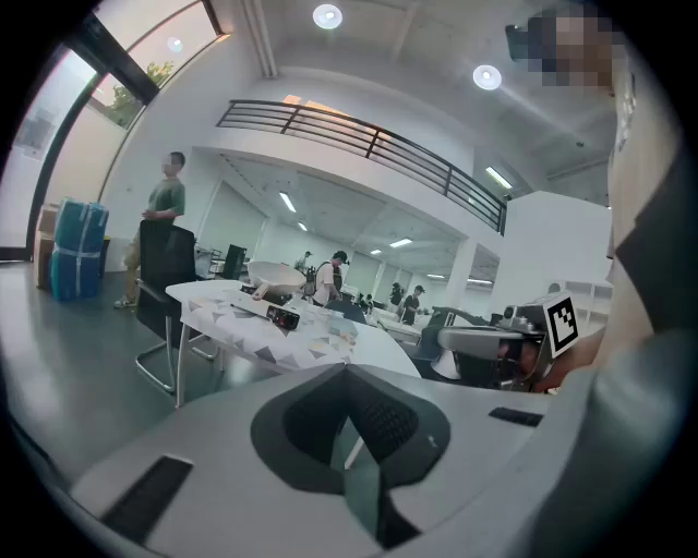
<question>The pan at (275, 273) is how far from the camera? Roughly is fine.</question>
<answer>0.9 m.</answer>
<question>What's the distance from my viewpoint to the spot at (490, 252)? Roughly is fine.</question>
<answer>2.6 m.</answer>
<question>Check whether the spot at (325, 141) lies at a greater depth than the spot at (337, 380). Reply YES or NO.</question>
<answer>YES.</answer>
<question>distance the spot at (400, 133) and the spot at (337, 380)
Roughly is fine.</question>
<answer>3.7 m.</answer>
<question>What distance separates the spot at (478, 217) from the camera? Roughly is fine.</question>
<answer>2.7 m.</answer>
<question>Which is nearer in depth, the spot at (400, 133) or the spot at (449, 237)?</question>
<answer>The spot at (400, 133).</answer>
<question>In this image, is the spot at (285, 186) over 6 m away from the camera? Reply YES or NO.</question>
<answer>NO.</answer>
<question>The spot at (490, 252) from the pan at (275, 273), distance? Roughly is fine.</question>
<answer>3.7 m.</answer>
